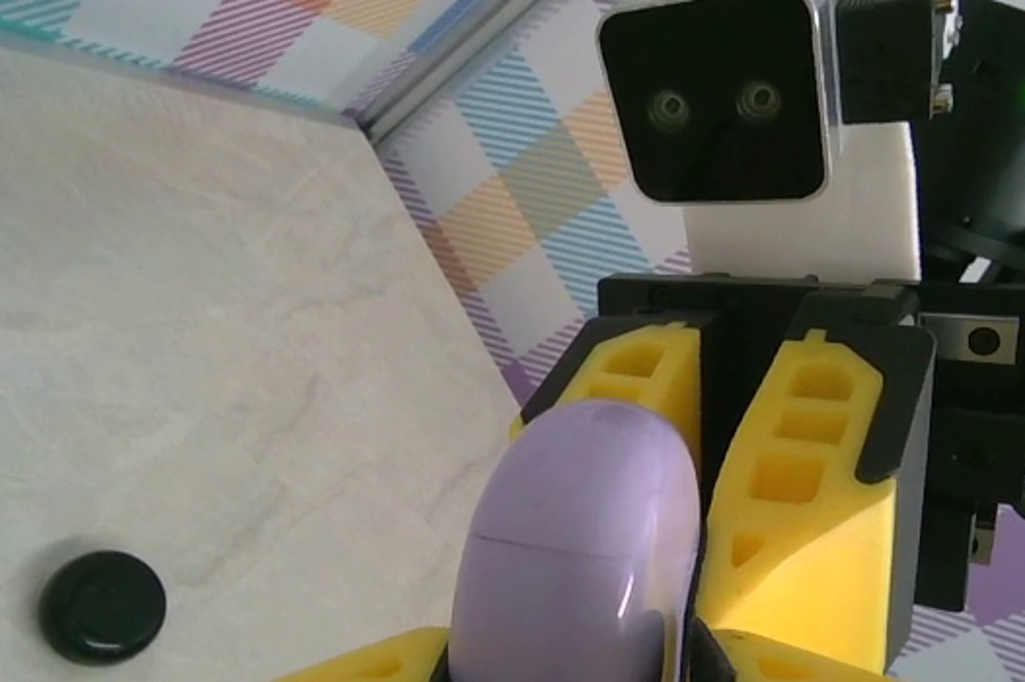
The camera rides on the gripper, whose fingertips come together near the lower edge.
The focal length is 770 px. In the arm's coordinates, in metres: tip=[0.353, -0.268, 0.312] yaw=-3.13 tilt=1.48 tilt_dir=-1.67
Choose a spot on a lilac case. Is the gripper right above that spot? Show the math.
Lilac case: pixel (575, 612)
Spot straight below the gripper: below the picture
Error right in the picture ~ -0.015 m
Error up in the picture ~ -0.006 m (measured parallel to the ground, though from here the point appears above the landing spot)
Picture right, in the arm's axes = (cos(yaw), sin(yaw)) = (cos(-3.13), sin(-3.13)) = (-1.000, -0.012)
Picture up, in the arm's axes = (-sin(yaw), cos(yaw)) = (0.012, -1.000)
Move = error right * picture right + error up * picture up = -0.015 * (-1.000, -0.012) + (-0.006) * (0.012, -1.000) = (0.015, 0.006) m
Target = tip + move = (0.353, -0.268) + (0.015, 0.006) = (0.368, -0.262) m
Distance to move = sqrt(0.015**2 + 0.006**2) = 0.016 m
Lined up (within 0.02 m)? 0.016 < 0.02, so yes
